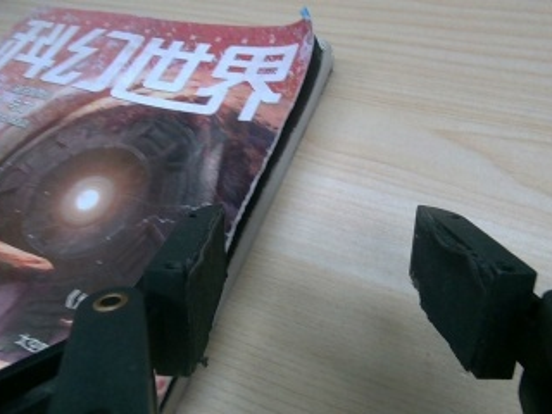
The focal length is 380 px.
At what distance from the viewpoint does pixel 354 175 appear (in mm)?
152

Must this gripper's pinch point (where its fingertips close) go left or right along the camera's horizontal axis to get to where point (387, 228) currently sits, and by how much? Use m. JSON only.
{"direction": "right", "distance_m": 0.030}

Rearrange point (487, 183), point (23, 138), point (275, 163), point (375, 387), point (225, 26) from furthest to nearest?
point (225, 26) > point (23, 138) > point (275, 163) > point (487, 183) > point (375, 387)

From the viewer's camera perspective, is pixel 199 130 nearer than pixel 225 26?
Yes

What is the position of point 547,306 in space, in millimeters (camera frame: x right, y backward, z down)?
(44, -59, 16)

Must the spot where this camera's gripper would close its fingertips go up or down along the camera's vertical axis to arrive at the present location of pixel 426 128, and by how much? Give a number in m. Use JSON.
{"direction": "up", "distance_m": 0.040}

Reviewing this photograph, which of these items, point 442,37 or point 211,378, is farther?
point 442,37

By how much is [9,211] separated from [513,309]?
187 mm

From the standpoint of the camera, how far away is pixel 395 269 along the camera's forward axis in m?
0.134

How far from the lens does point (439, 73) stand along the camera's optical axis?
17.0 cm

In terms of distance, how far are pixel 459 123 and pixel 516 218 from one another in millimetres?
46

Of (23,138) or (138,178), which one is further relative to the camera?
(23,138)

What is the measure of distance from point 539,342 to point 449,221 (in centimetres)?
3.0

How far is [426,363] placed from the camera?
120 mm

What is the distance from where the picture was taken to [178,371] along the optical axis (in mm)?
73

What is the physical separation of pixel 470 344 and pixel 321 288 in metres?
0.070

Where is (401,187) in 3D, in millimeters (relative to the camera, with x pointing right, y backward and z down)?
(49, -145, -8)

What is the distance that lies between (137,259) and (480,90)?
0.160 meters

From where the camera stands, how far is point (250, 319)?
0.443 feet

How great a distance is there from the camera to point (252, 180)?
0.506 feet

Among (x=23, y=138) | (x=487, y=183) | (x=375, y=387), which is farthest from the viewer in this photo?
(x=23, y=138)

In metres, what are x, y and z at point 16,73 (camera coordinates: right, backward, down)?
(-0.146, -0.213, -0.075)

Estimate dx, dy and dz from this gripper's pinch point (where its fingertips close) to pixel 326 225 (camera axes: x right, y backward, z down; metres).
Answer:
(0.008, -0.033, 0.001)

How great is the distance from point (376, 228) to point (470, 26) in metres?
0.120

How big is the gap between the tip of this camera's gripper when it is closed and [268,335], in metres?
0.045

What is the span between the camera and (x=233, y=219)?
0.472ft

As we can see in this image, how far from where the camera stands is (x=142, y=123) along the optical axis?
181 millimetres
